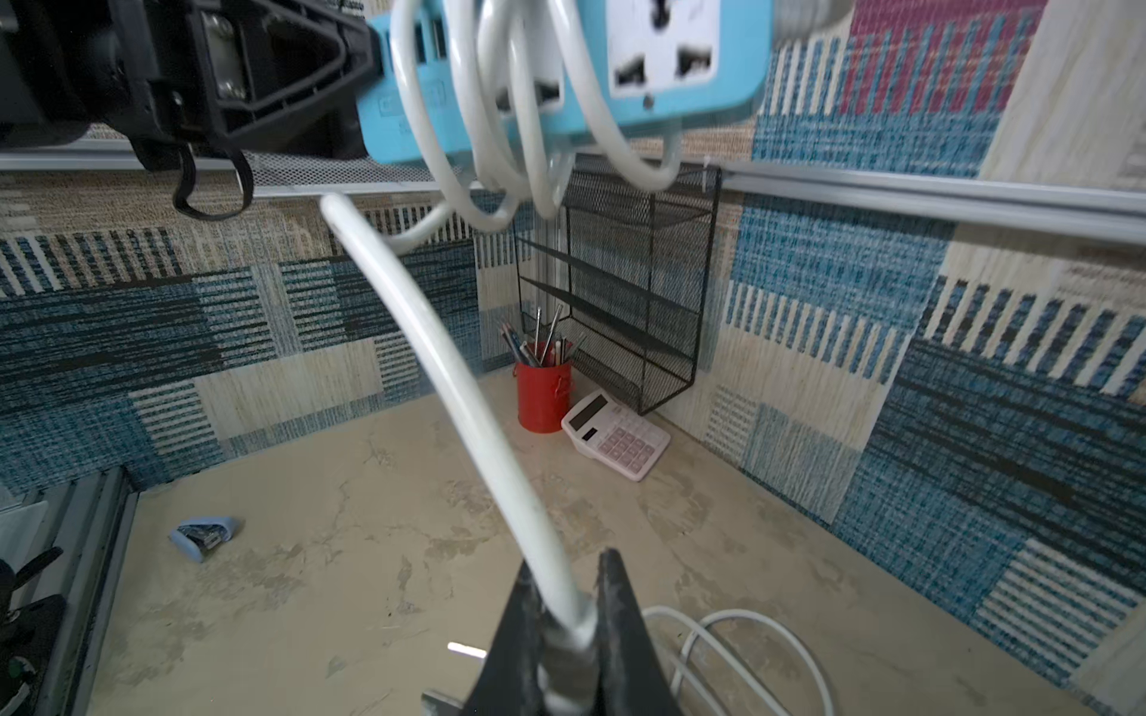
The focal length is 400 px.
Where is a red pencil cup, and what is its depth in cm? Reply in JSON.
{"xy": [543, 383], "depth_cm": 62.7}
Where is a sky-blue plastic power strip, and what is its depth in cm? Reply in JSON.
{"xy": [718, 100], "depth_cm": 12.2}
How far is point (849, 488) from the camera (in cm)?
50.5
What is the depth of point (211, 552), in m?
0.471
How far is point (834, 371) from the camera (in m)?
0.491
